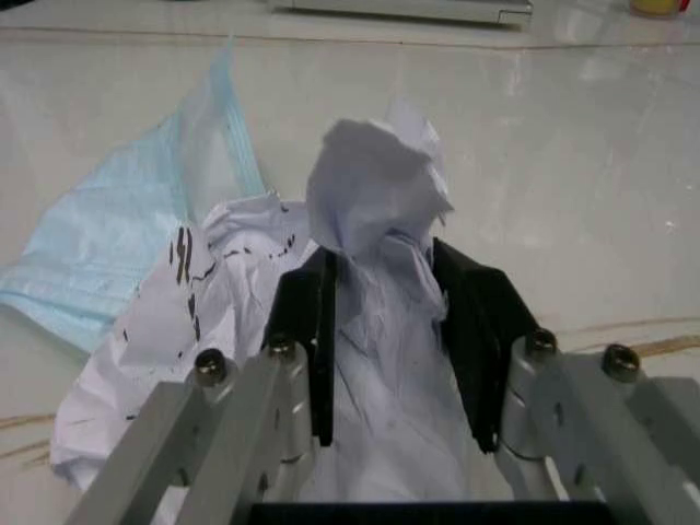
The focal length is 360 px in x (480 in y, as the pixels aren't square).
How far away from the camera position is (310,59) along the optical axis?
32.4 cm

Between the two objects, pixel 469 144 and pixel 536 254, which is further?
pixel 469 144

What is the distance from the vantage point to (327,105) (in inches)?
10.42

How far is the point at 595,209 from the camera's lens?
19.2 cm

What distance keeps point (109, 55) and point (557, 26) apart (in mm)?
480

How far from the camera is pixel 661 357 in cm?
13.5

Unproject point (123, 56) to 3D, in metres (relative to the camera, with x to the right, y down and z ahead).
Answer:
(-0.212, -0.147, 0.327)

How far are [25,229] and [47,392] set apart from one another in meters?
0.09

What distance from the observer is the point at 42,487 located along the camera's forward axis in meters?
0.10

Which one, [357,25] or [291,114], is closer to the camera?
[291,114]

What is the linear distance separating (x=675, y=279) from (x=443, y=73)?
210 mm

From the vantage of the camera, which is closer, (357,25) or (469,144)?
(469,144)

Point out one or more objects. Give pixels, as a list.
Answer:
- printed white paper [213, 278]
- crumpled white tissue [378, 191]
- light-blue mask [131, 235]

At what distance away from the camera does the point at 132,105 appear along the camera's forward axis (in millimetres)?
261

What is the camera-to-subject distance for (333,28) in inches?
15.17

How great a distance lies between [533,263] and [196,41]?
35.0cm

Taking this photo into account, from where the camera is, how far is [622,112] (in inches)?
10.64

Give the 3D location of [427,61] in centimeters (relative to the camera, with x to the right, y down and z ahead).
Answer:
(7.3, -14.2, 32.7)
